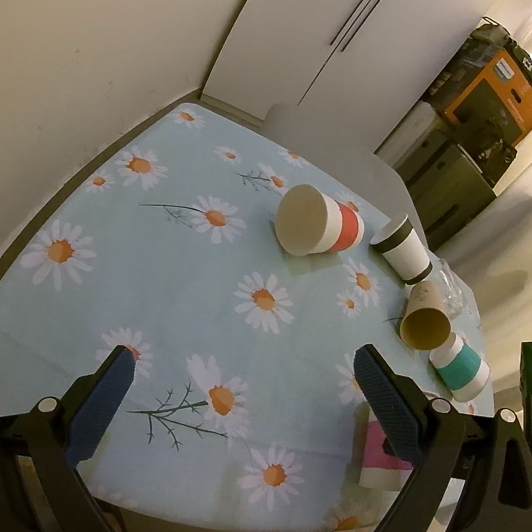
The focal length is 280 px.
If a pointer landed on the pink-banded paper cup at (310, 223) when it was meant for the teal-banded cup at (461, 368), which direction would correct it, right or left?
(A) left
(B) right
(B) right
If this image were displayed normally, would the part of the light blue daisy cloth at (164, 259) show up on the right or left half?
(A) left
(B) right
(A) left
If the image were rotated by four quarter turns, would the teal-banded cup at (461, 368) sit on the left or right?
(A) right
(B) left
(A) right
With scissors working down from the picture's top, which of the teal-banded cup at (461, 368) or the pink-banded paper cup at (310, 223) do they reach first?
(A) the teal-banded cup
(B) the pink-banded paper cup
(B) the pink-banded paper cup
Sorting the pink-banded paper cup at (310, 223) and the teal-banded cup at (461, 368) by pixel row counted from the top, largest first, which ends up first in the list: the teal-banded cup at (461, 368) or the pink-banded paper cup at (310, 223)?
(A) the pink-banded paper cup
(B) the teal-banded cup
(B) the teal-banded cup
